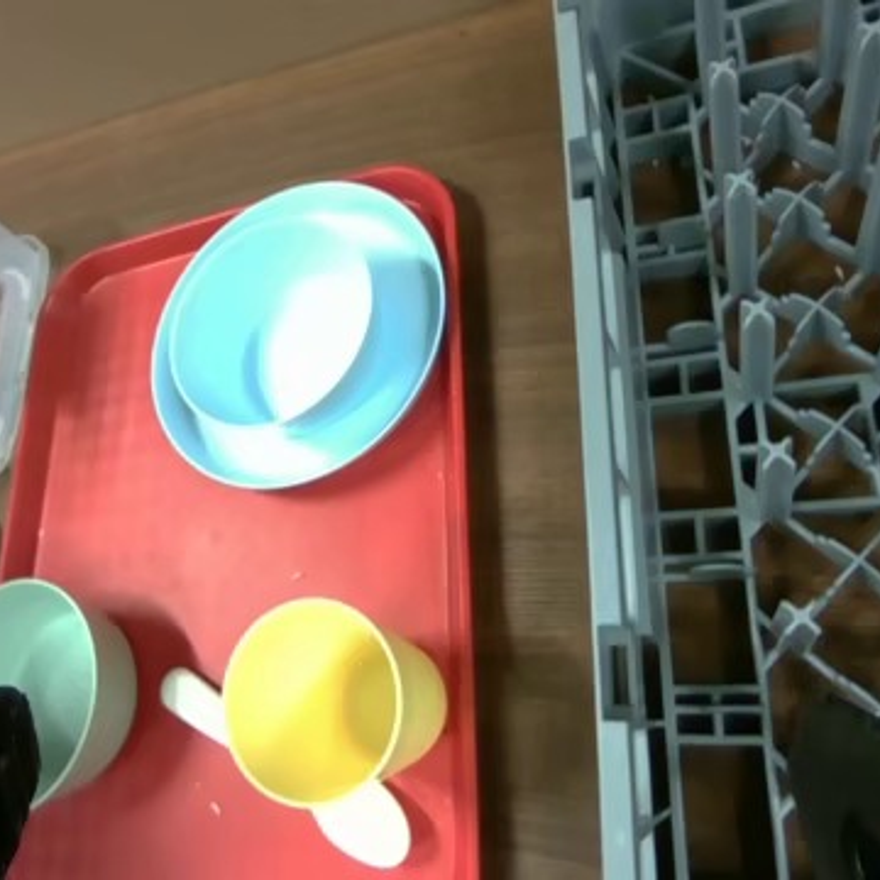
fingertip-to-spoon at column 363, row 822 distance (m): 0.292
